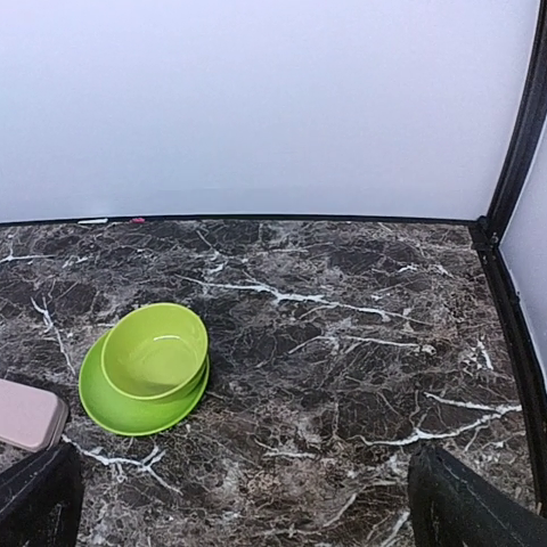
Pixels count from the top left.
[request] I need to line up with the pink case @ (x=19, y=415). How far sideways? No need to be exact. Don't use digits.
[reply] twenty-five centimetres to the left
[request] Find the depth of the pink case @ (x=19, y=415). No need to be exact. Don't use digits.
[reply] thirty-six centimetres
